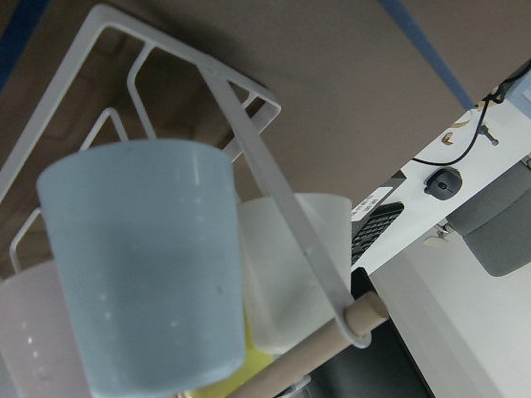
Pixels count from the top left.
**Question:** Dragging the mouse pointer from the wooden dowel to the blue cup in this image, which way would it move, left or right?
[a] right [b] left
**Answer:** b

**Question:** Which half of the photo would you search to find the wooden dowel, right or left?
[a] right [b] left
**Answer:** a

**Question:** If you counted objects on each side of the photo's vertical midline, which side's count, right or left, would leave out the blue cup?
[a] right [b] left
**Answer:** a

